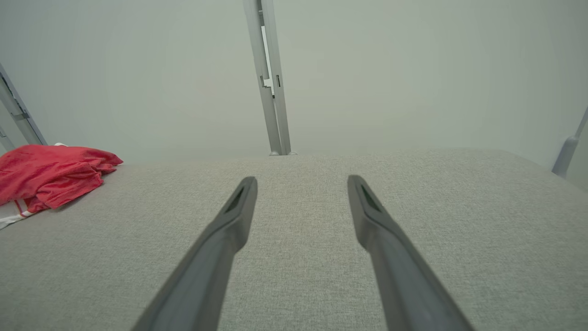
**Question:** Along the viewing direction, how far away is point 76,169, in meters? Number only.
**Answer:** 0.417

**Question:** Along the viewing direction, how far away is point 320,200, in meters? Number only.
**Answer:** 0.329

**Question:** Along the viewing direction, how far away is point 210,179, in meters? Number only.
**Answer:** 0.416

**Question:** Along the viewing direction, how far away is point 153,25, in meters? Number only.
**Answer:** 0.687

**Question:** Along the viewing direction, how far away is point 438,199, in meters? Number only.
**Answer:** 0.307

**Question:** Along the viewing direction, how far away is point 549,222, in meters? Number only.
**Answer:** 0.252

